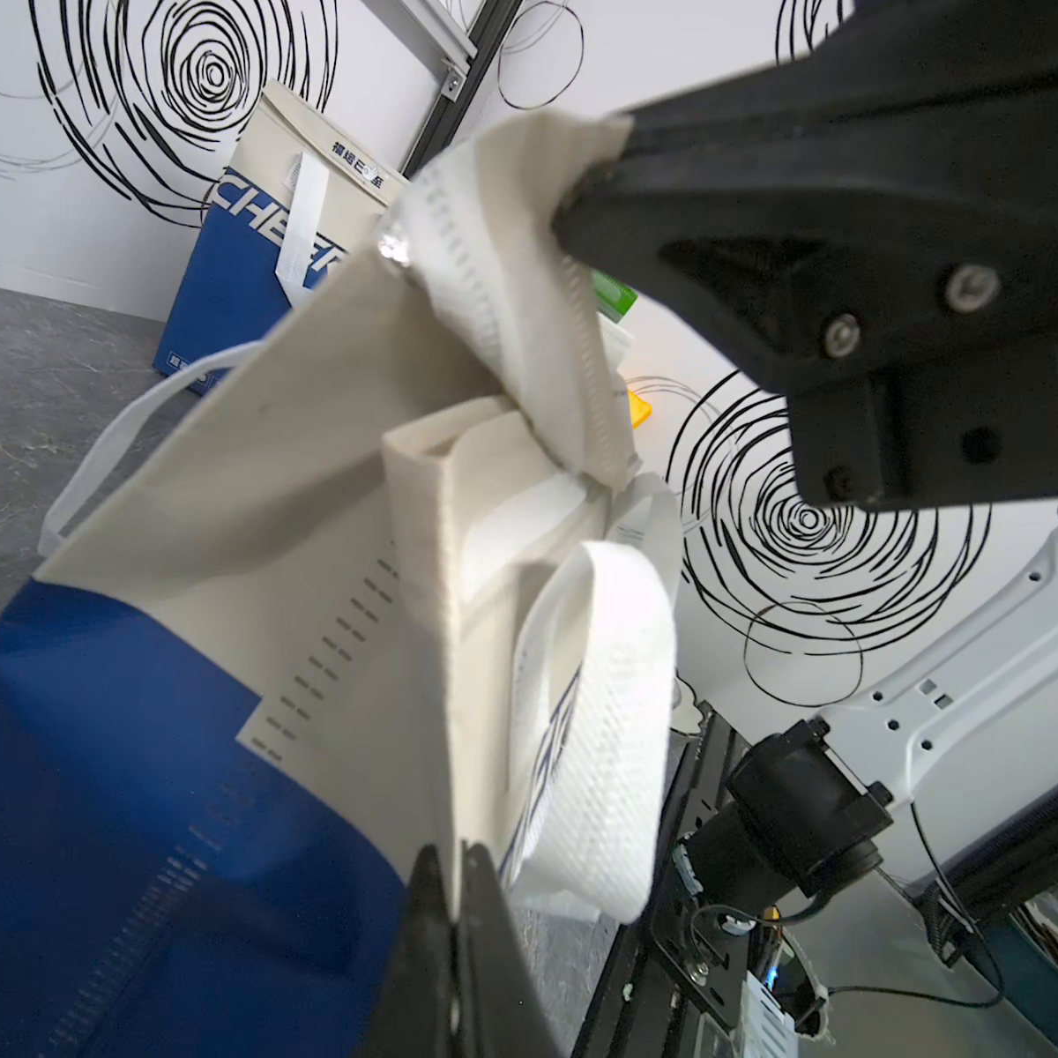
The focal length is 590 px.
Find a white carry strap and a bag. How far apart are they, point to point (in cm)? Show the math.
White carry strap: at (310, 170), depth: about 52.3 cm
Bag: at (264, 258), depth: about 53.4 cm
Difference in the image plane: about 8.2 cm
Depth difference = 53.4 - 52.3 = 1.1 cm
Distance = sqrt(difference in the image plane^2 + depth difference^2) = sqrt(8.2^2 + 1.1^2) = 8.3 cm
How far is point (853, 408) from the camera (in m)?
0.125
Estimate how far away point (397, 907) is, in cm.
10.5
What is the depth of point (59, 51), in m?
0.507
